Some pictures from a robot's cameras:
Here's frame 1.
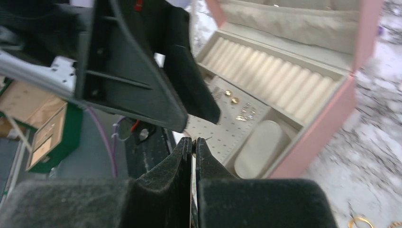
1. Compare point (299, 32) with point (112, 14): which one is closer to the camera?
Point (112, 14)
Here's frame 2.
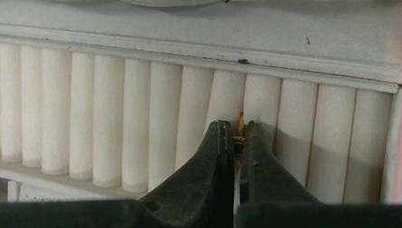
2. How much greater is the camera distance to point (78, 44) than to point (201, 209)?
9.1 cm
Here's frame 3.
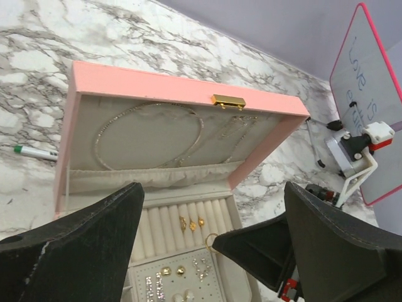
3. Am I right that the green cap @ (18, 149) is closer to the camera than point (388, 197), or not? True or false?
True
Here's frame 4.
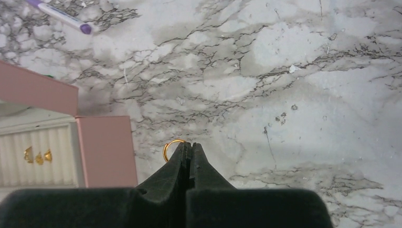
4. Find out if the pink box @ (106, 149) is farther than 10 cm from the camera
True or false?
True
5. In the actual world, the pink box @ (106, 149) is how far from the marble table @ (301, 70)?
21.2 cm
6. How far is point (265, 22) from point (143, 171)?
21.5 cm
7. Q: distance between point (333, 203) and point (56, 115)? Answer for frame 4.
27.3 cm
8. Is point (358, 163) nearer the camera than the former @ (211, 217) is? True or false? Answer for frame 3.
True
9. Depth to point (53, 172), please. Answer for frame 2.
18.9 cm
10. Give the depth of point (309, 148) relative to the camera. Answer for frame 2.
13.8 cm
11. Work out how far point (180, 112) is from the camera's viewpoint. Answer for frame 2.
15.8 cm
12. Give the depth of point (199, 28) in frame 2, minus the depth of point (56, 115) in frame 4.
-7.8 cm
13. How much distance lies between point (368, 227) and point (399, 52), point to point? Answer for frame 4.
15.5 cm
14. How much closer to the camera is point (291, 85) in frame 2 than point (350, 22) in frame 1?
4.2 cm
